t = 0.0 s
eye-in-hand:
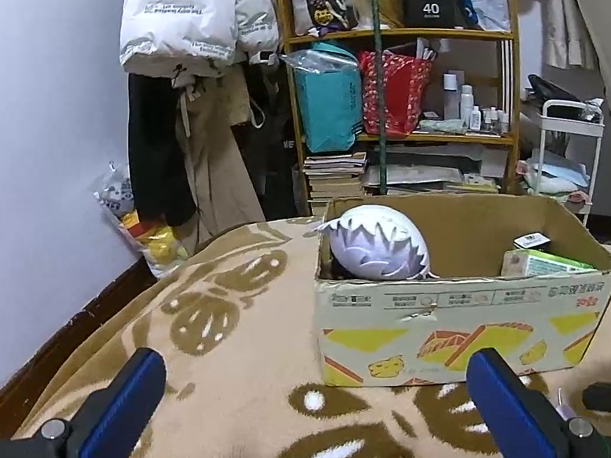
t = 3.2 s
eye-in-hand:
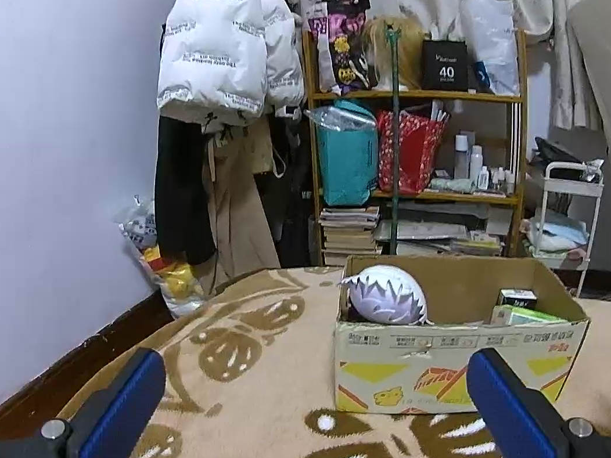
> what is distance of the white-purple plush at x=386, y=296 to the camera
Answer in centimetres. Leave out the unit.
26.7
